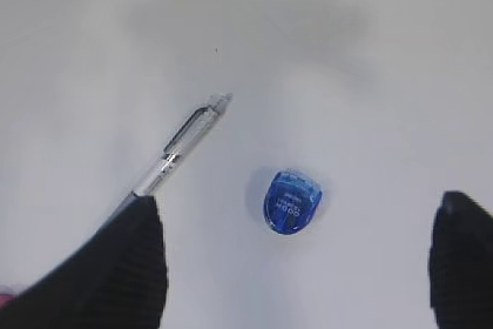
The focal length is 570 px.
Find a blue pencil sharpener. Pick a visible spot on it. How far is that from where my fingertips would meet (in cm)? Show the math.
Where the fingertips would meet: at (293, 210), depth ≈ 12.1 cm
Blue pencil sharpener: at (292, 199), depth ≈ 40.1 cm
Forward = object depth − fingertip depth = 40.1 − 12.1 = 28.0 cm
Right of the fingertips ≈ -0.3 cm
Down from the fingertips ≈ 5.1 cm
Straight-line distance = √(forward² + right² + down²) = √(28.0² + (-0.3)² + 5.1²) = 28.5 cm
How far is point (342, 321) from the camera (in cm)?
40.2
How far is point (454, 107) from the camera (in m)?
0.419
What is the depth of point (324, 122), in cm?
42.6
